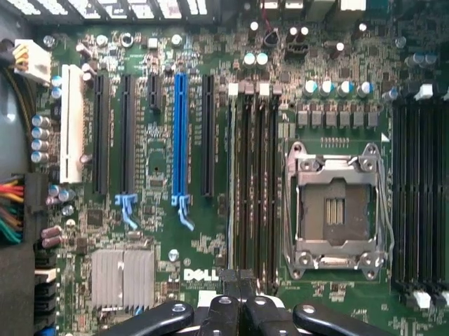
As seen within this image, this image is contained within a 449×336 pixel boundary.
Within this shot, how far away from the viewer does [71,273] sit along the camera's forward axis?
213mm

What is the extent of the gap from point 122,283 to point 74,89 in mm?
149

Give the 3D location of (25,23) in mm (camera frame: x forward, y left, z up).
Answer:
(209, 152, 113)

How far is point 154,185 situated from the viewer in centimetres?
21.2

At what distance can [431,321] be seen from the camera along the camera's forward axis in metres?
0.21

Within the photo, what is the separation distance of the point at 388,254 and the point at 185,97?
192 mm

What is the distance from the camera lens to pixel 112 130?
21.3 cm

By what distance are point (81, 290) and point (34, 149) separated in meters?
0.11

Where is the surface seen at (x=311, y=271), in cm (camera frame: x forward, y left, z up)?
(20.9, -6.6, -7.6)

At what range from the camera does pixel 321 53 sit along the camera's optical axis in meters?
0.21

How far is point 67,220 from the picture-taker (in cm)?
21.4

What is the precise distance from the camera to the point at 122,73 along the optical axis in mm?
205

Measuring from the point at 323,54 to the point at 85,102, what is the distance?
0.618 ft

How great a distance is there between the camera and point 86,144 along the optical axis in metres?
0.21
